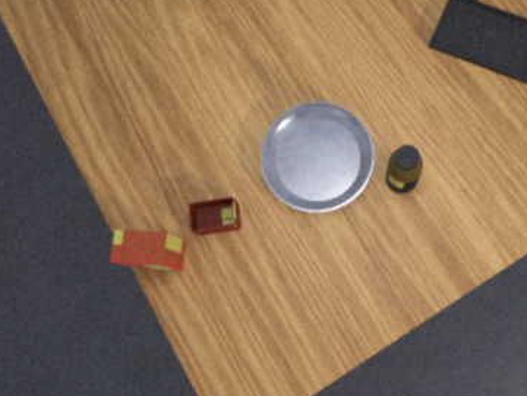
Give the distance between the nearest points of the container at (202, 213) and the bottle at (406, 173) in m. 0.21
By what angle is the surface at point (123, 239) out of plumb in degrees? 90
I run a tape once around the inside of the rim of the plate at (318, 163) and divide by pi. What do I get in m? 0.16
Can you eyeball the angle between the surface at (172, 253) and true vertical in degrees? 0
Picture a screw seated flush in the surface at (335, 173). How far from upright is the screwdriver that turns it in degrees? 0
